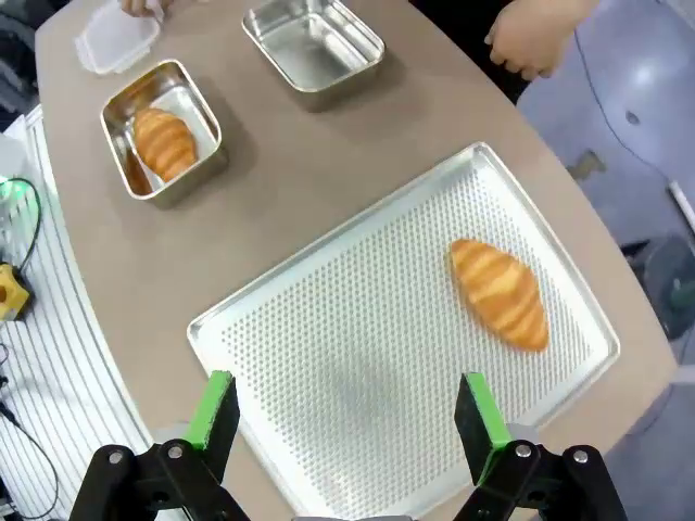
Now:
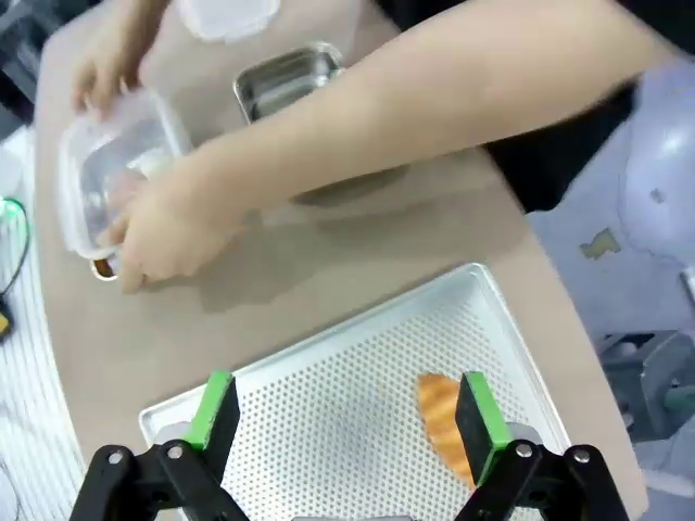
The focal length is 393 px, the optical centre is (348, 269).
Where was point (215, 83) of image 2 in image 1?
[218, 29]
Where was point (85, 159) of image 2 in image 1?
[106, 103]
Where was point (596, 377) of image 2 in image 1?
[604, 239]
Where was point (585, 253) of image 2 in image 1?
[573, 175]
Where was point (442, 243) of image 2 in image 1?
[448, 133]
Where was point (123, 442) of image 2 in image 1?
[171, 363]
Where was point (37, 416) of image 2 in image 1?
[69, 382]
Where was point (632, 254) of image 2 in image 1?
[618, 173]
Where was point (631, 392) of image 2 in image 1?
hidden
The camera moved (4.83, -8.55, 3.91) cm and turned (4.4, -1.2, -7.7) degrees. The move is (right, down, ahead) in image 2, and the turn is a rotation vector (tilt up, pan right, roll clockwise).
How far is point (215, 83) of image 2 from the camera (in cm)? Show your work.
Same point in image 1: (218, 29)
Lens distortion: too large to triangulate
Estimated depth ≈ 48.5 cm
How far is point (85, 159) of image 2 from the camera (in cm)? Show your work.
Same point in image 1: (106, 103)
Lens distortion: too large to triangulate
Estimated depth ≈ 39.0 cm
